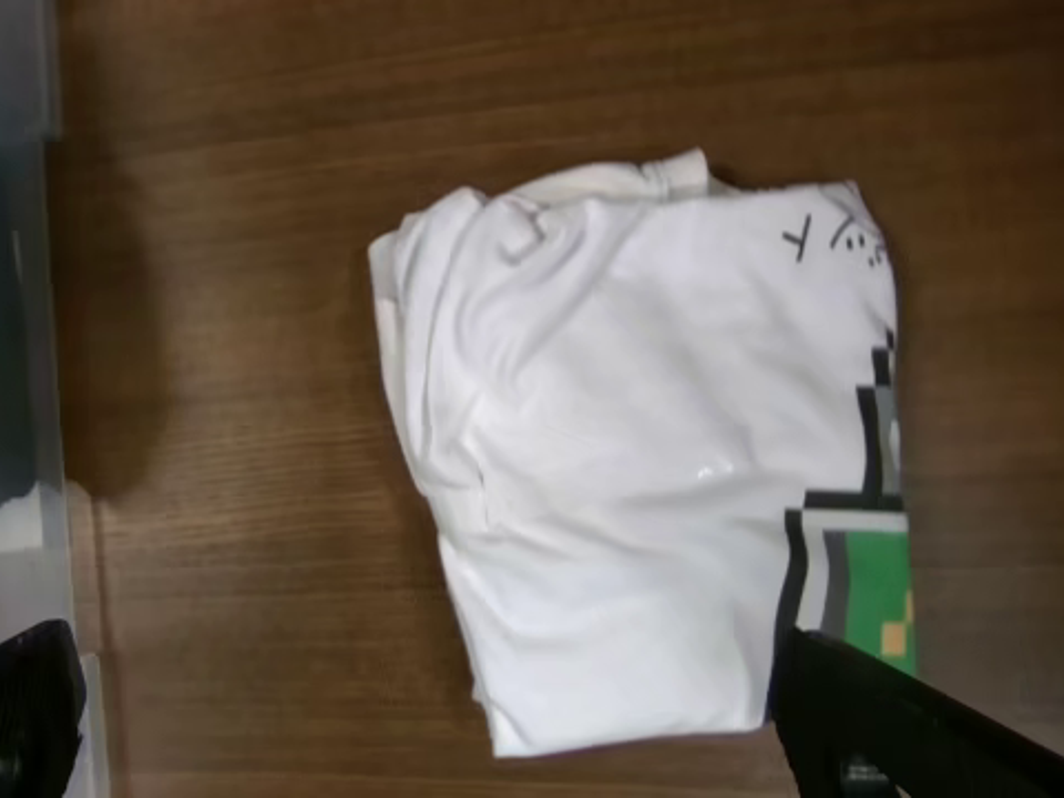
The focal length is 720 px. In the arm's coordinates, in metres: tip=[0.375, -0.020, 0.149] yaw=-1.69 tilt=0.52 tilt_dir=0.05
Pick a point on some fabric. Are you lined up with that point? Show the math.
Fabric: at (635, 311)
Spot straight below the gripper: (484, 545)
Error right in the picture ≈ 0.046 m
Error up in the picture ≈ 0.072 m
Picture right, in the arm's axes = (cos(yaw), sin(yaw)) = (cos(-1.69), sin(-1.69)) = (-0.119, -0.993)
Picture up, in the arm's axes = (-sin(yaw), cos(yaw)) = (0.993, -0.119)
Move = error right × picture right + error up × picture up = 0.046 × (-0.119, -0.993) + 0.072 × (0.993, -0.119) = (0.066, -0.054) m
Target = tip + move = (0.375, -0.020) + (0.066, -0.054) = (0.441, -0.074) m
Length of the move = √(0.066² + (-0.054)²) = 0.085 m
Lined up (within 0.02 m)? 0.085 ≥ 0.02, so no
